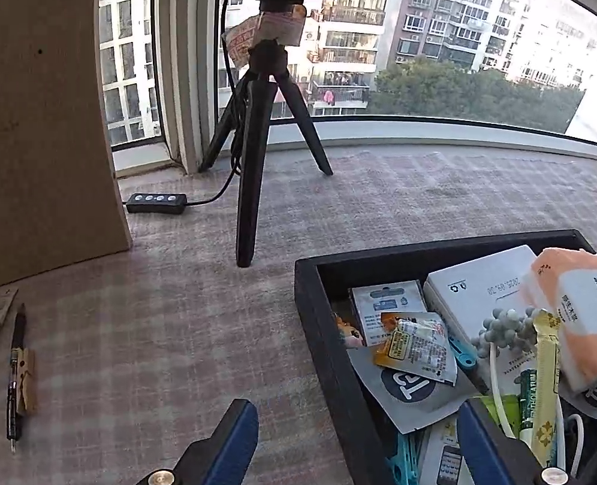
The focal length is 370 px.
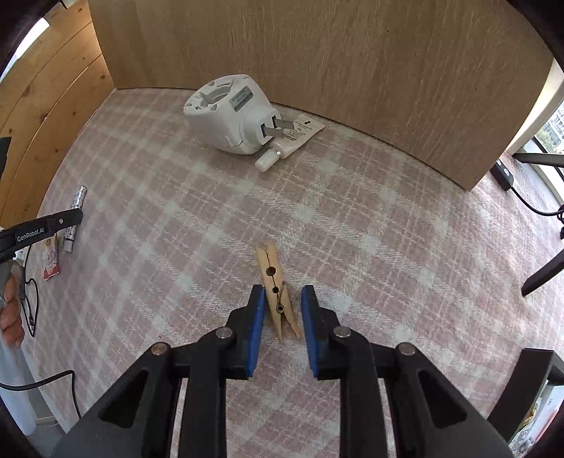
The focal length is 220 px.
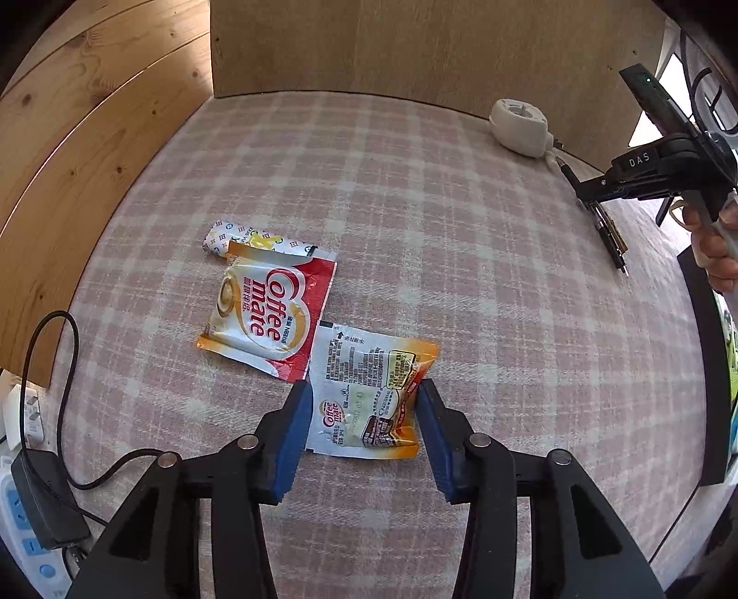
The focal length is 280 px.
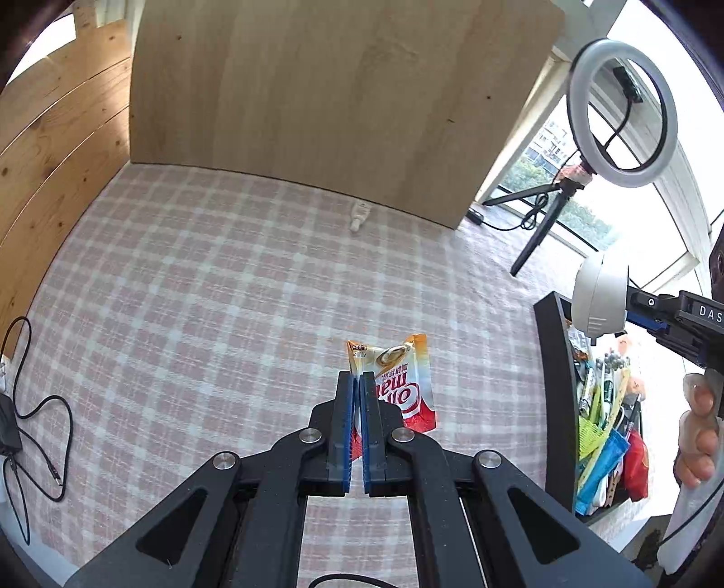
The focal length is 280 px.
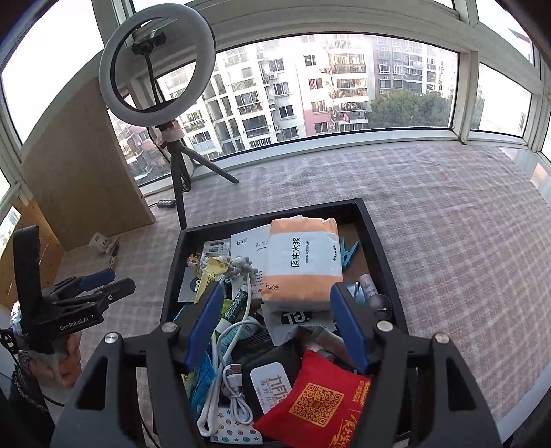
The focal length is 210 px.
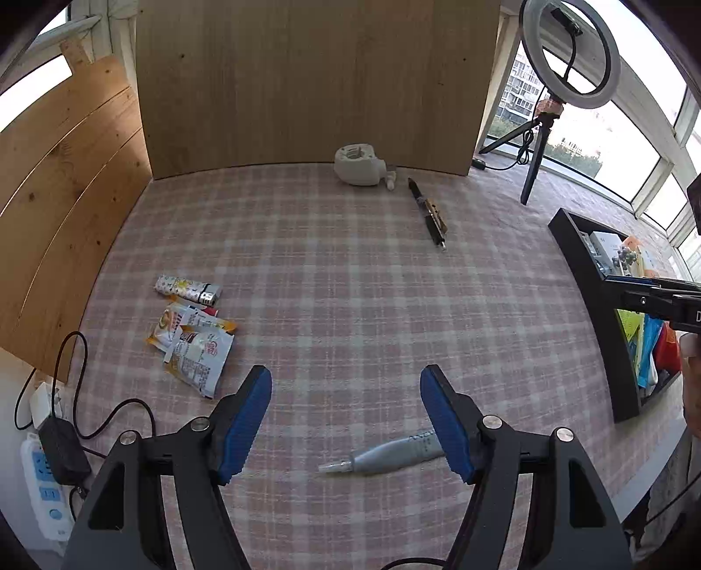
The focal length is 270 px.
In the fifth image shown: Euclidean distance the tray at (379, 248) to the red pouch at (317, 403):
21 cm
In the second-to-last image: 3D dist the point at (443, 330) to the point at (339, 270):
20 cm
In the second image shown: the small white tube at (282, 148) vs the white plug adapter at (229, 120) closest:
the white plug adapter
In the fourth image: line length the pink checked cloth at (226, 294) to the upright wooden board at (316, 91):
25 cm
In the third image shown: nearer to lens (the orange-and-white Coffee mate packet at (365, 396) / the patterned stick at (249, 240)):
the orange-and-white Coffee mate packet
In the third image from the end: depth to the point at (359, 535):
18 cm
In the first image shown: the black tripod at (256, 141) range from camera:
30 cm
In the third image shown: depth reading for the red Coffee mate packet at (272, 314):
13 cm
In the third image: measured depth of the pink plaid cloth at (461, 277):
16 cm
